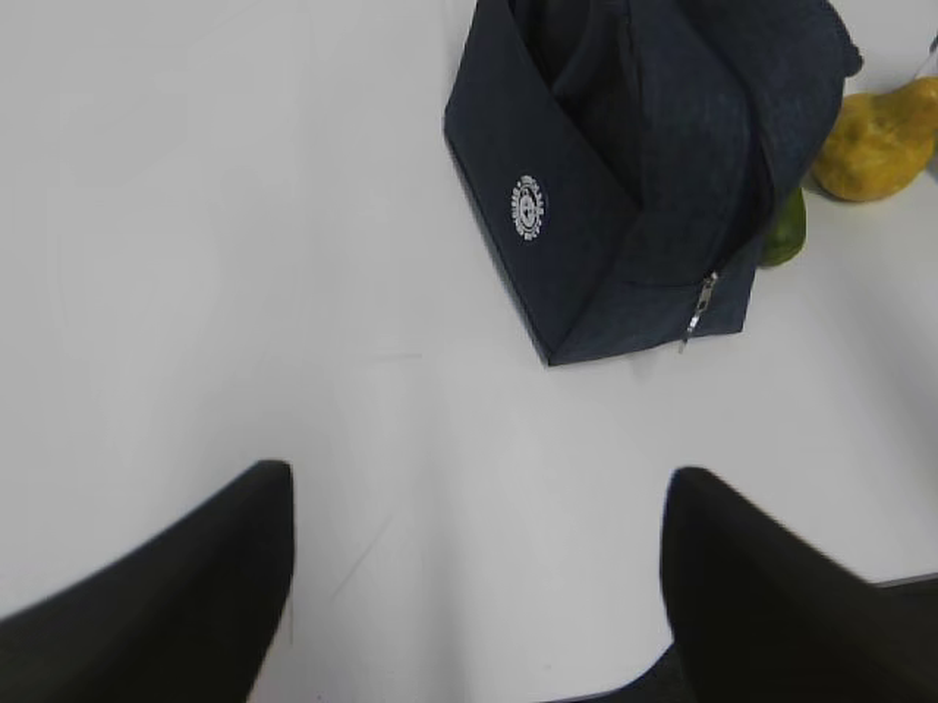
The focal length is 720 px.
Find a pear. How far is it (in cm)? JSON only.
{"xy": [887, 139], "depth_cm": 28.3}
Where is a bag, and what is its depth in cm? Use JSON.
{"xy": [645, 163], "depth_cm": 19.0}
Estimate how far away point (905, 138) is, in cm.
28.2
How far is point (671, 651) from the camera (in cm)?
20.8
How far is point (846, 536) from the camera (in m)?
0.230
